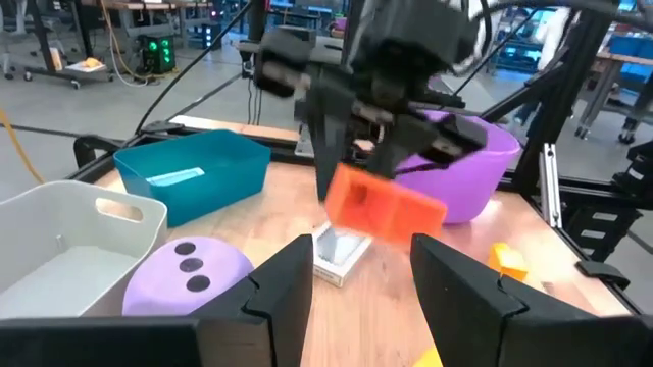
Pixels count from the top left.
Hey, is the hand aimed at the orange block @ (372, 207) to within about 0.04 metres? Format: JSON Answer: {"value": true}
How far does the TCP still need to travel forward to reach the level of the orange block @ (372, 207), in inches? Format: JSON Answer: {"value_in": 3.2}
